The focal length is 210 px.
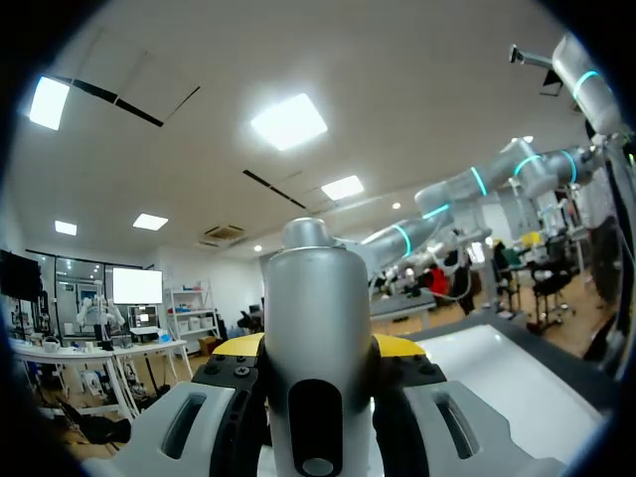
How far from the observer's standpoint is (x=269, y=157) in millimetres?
2337

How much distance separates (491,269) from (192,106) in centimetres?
327.5

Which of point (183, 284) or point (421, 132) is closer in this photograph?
point (421, 132)

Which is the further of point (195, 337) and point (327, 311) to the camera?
point (195, 337)

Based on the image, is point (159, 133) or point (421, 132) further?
point (421, 132)

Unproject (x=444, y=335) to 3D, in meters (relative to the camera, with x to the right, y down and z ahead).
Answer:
(0.440, 0.324, 0.620)

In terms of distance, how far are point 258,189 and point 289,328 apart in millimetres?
3178

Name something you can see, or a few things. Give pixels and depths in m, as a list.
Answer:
- probe (316, 329): 0.075 m

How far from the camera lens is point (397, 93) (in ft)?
5.31

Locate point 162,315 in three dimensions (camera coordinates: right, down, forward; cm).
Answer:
(-359.4, 156.2, 352.1)

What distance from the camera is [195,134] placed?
1.59 meters

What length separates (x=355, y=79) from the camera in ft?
4.67

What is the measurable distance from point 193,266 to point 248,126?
159.12 inches

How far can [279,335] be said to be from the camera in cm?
7.9

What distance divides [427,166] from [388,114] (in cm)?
162.5

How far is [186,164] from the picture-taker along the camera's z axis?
1946mm

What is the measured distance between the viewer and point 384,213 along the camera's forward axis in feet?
15.77

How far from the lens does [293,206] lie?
379.8 cm
